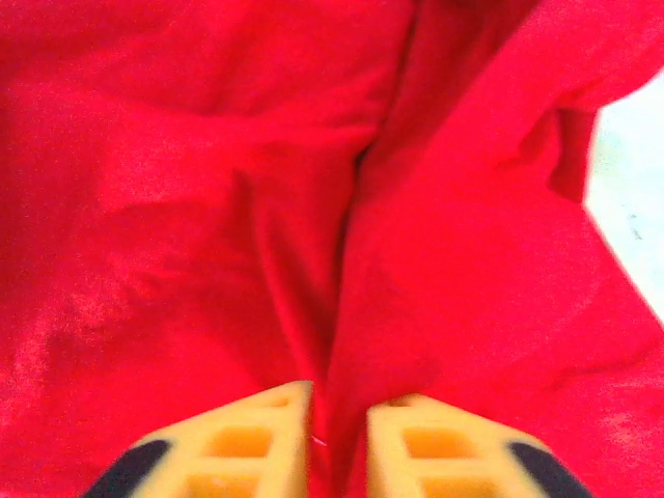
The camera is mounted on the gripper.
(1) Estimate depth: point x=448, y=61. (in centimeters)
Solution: Looks like 15.1 centimeters.
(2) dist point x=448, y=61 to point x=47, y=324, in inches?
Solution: About 6.6 inches apart.
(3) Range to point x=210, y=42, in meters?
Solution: About 0.147 meters.
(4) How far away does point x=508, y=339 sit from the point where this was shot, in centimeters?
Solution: Point x=508, y=339 sits about 14.0 centimeters away.
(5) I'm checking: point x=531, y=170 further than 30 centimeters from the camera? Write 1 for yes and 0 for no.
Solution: 0
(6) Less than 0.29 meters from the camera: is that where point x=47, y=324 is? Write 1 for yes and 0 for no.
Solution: 1
